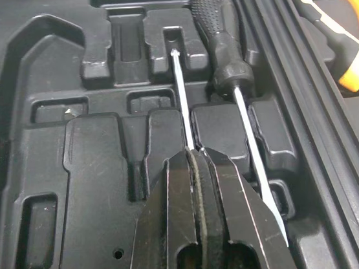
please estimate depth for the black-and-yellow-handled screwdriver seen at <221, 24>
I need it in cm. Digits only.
13.4

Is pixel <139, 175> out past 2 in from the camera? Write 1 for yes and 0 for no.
1

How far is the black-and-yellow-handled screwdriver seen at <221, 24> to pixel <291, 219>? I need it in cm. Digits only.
10.1

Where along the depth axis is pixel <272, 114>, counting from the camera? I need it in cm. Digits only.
11.2

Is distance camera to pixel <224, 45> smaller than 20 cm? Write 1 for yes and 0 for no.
1

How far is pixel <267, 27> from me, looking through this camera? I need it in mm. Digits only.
129

